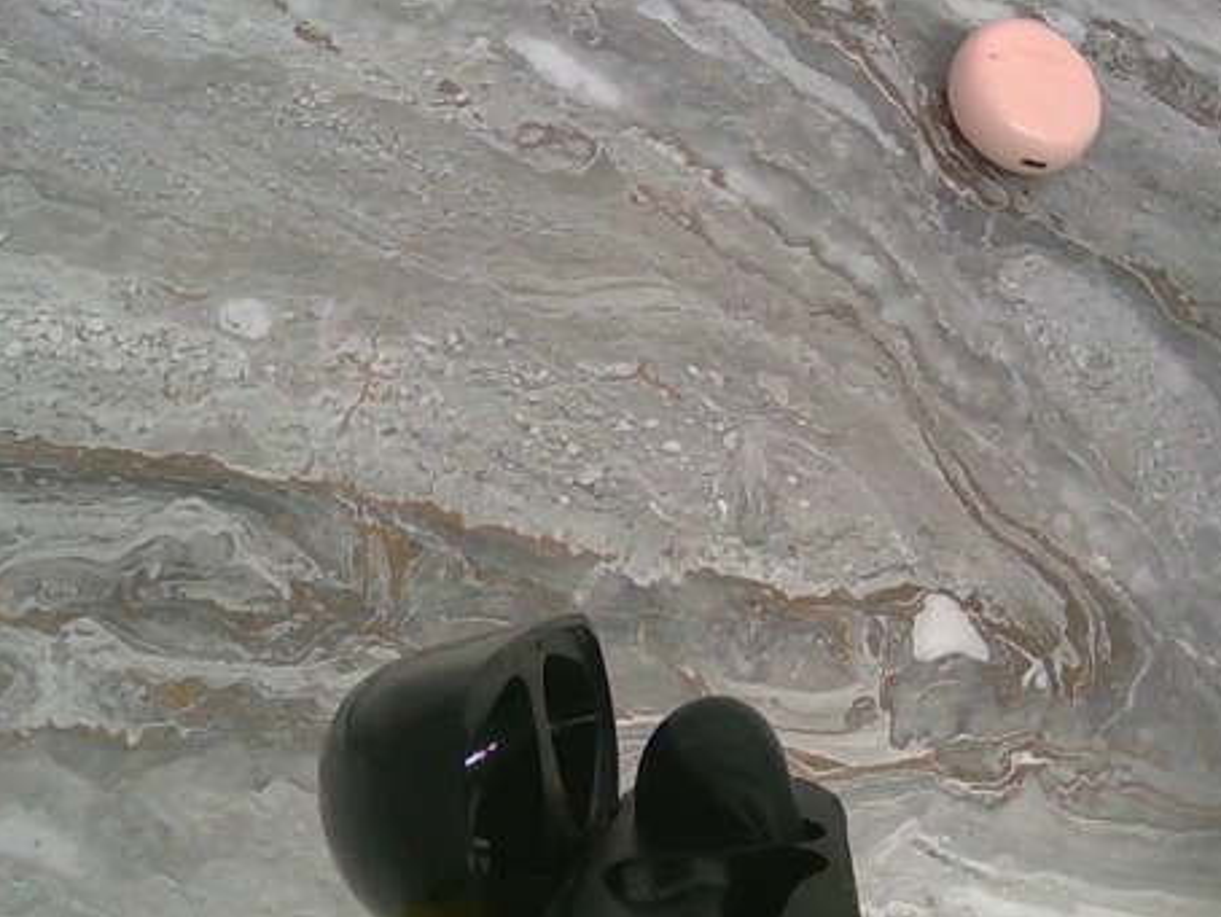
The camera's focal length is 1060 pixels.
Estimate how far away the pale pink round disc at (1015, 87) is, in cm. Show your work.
Actual span ≈ 4.7 cm
Opposite edges: (968, 40), (1080, 152)
Apparent span = √((1080 − 968)² + (152 − 40)²) = 158 px
Depth = focal length × actual span ÷ apparent span = 1060 × 4.7 ÷ 158 = 31.5 cm
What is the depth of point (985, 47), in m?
0.312
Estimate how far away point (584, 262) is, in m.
0.265
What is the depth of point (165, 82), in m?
0.243
